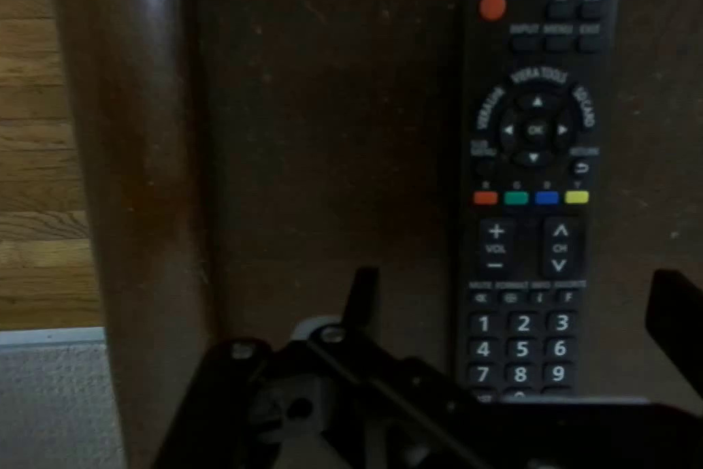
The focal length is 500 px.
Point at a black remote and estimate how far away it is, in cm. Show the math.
Position in the image: (540, 20)
Edge pixels: (460, 188), (592, 191)
Apparent size = √((592 − 460)² + (191 − 188)²) = 132 px
Actual size ≈ 4.6 cm
Distance = focal length × actual size ÷ apparent size = 500 × 4.6 ÷ 132 = 17.4 cm
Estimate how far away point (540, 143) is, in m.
0.17
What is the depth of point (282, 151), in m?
0.20
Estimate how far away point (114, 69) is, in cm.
16.3
